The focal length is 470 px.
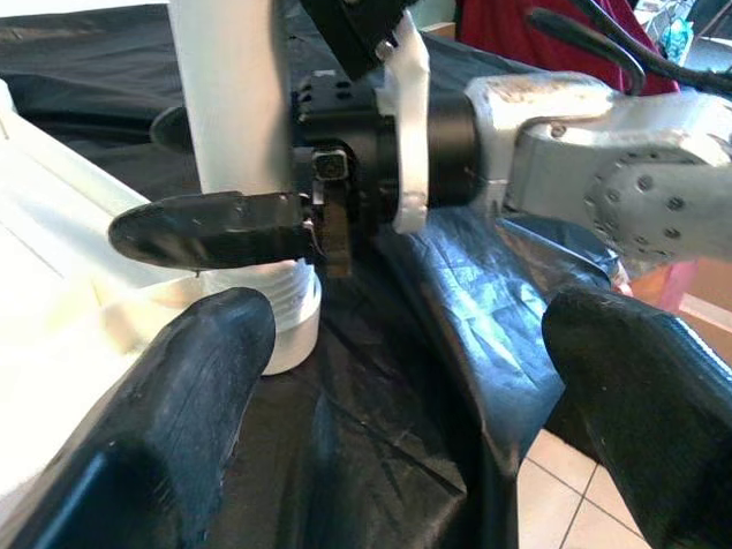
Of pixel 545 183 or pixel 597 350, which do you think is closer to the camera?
pixel 597 350

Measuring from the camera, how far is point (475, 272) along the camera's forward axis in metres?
0.30

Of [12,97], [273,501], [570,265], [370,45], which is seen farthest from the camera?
[12,97]

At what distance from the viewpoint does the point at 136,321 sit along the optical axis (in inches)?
7.89

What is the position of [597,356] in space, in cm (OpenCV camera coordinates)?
(4.1, 1.5, 8.1)

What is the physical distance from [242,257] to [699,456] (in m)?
0.14

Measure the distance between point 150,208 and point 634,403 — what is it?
0.491 ft

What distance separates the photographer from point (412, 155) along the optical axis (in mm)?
160

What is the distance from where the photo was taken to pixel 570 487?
890 mm

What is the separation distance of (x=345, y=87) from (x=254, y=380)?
0.408 feet

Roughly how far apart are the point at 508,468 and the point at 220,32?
0.669 ft

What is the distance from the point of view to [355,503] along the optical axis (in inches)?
7.73

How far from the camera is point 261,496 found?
0.19m

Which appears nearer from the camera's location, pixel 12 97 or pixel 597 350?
pixel 597 350

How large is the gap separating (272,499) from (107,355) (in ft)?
0.30

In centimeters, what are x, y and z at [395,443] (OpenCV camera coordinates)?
(1.4, 7.9, 21.6)

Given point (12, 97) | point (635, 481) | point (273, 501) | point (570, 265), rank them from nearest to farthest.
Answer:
point (635, 481) < point (273, 501) < point (570, 265) < point (12, 97)

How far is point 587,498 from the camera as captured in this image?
2.877 feet

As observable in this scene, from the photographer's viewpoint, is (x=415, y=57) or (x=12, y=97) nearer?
(x=415, y=57)

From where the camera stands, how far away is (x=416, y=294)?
27.8 cm

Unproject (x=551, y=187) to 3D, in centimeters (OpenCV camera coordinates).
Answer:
(7.0, -3.3, 17.2)

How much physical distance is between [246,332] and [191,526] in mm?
33

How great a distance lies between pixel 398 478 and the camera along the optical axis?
8.11 inches
